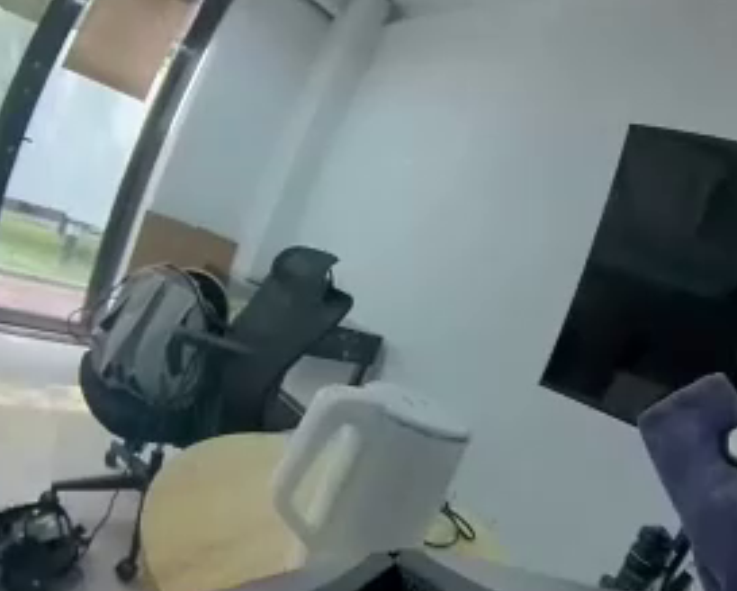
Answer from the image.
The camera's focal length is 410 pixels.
I want to know how far the cloth seen at (727,497) is from the camera. Use centimetres.
Answer:
15cm
Which is closest to the camera between the kettle seen at (365,465) and the surface at (147,201)?
Answer:
The kettle seen at (365,465)
Give me the depth of the surface at (498,76). Use centimetres.
Answer:
175cm
Determine whether the surface at (301,354) is positioned at a distance of less than 300cm from the camera. Answer yes or no.
Answer:
Yes
Looking at this photo, what's the depth of the surface at (44,476), in centimetres?
Answer:
112cm
Determine the additional camera distance of the surface at (17,392) over the surface at (395,532). Use centimetres.
Answer:
116cm
What depth would a depth sensor at the camera report for the surface at (41,330), in centimetres?
Answer:
215cm
